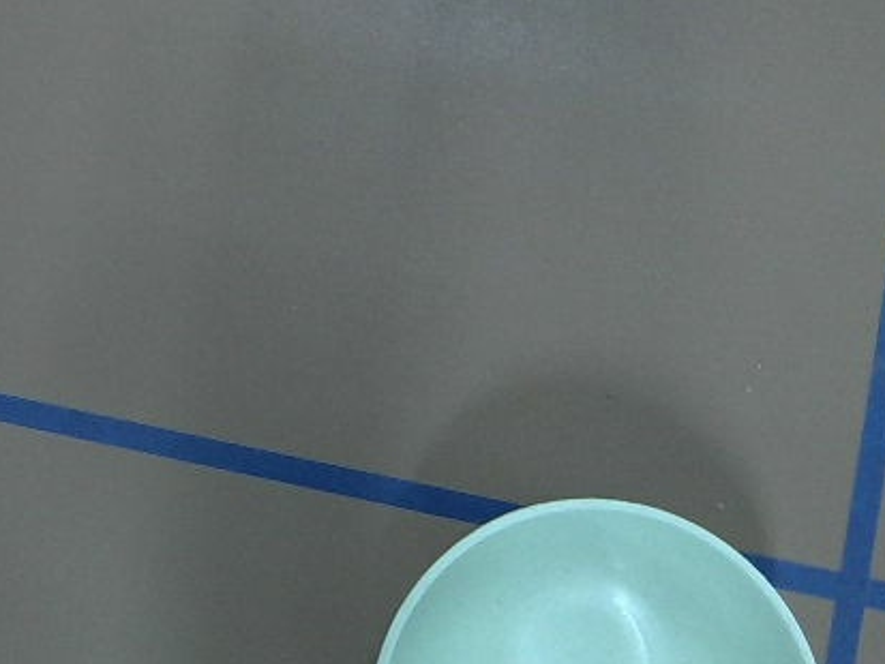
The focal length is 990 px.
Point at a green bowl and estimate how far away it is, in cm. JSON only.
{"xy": [603, 609], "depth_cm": 34.4}
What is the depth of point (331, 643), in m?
0.35
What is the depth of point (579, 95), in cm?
37.0
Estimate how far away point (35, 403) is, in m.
0.37
